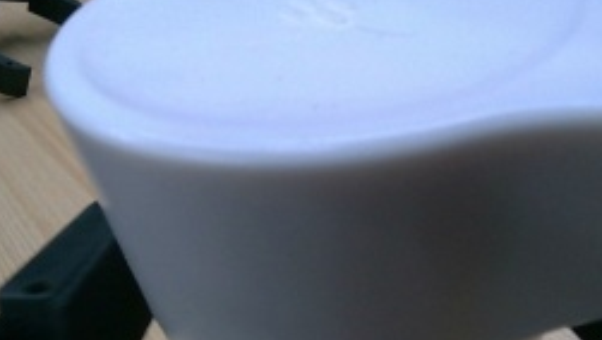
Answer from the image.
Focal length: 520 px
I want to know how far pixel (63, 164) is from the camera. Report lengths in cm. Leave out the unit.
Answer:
27.5
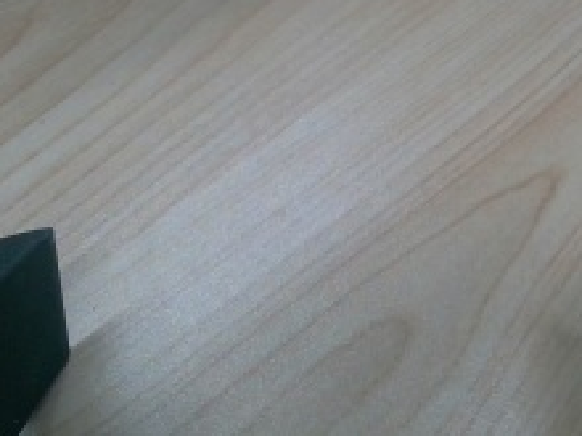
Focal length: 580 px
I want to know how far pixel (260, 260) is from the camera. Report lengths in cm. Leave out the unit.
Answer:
11.9
